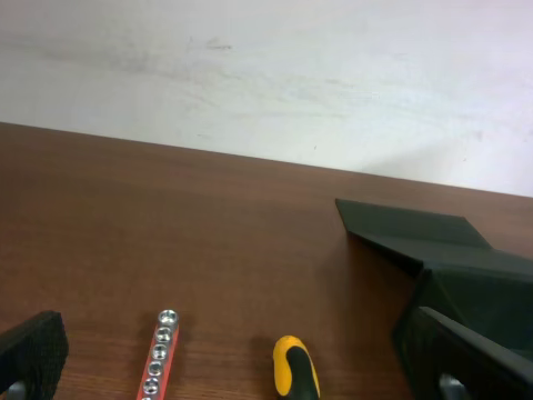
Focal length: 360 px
Test item: indicate whether the yellow-handled screwdriver is located left or right of the gripper.
right
What's the approach distance from the fingertips to the yellow-handled screwdriver in centimeters? Digits only.
9.6
